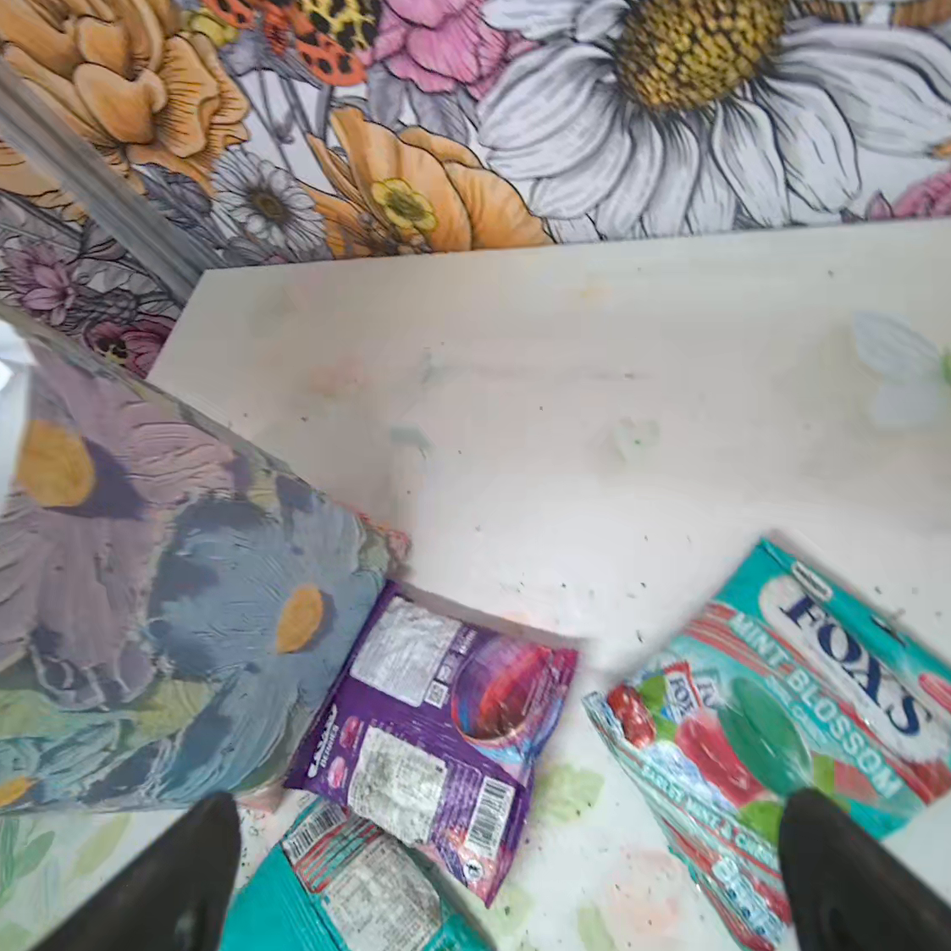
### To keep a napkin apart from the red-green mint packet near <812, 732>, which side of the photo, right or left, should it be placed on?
left

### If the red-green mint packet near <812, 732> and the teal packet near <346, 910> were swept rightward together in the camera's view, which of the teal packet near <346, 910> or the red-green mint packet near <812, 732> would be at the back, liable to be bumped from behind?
the teal packet

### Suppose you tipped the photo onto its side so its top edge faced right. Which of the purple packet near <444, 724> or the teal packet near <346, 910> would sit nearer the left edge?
the teal packet

